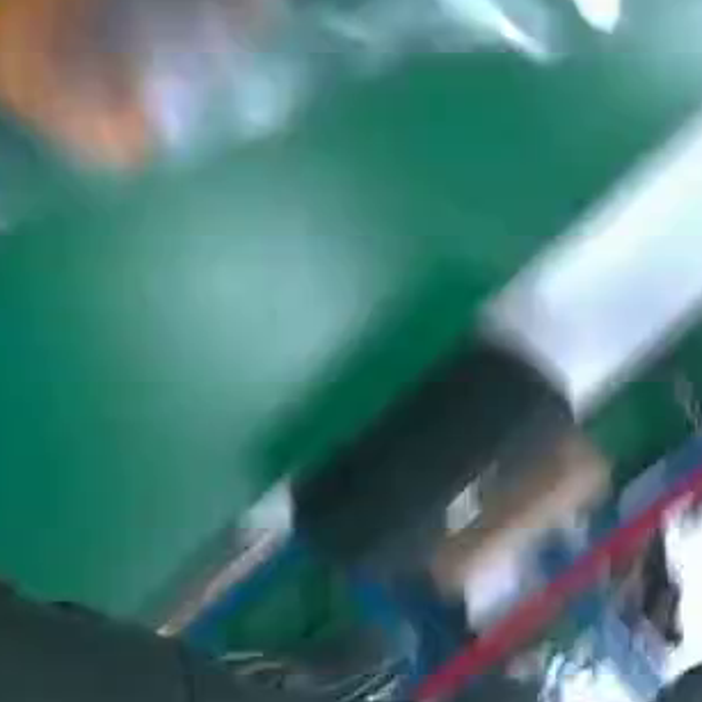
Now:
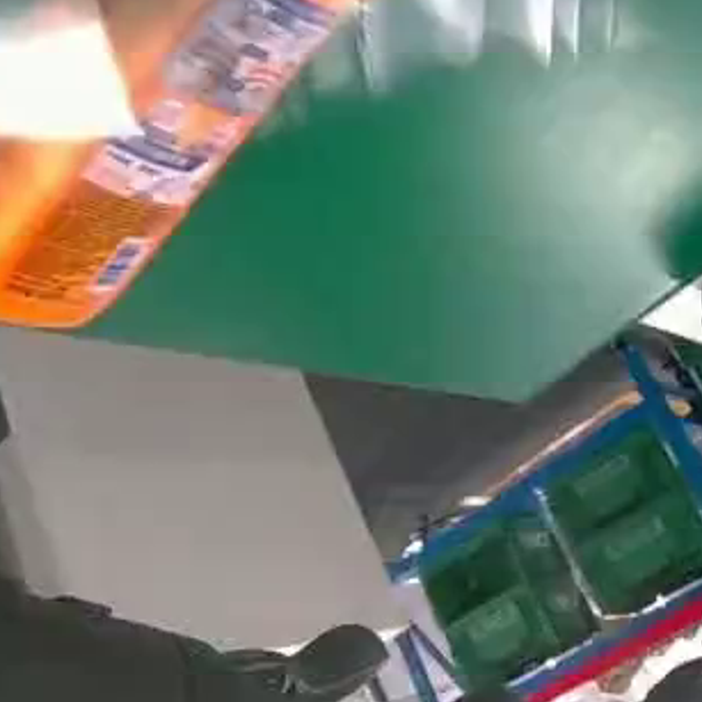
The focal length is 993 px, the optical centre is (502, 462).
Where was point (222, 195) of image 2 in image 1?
out of view
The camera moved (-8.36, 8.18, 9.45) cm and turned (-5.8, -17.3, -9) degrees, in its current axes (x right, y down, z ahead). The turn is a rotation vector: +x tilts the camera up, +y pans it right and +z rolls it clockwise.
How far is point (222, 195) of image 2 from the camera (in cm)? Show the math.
In image 1: out of view, so can't triangulate
Depth by eye ≈ 46.2 cm
